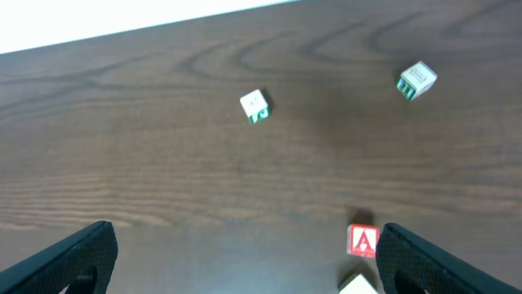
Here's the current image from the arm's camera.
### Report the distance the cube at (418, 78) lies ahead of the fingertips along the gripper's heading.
27.6 centimeters.

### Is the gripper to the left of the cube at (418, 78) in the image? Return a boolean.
True

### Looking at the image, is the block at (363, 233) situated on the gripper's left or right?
Confirmed: right.

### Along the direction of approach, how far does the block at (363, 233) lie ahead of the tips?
It's 15.8 centimeters.

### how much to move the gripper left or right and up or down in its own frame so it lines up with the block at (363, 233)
Move 12.9 centimeters to the right and 15.7 centimeters down.

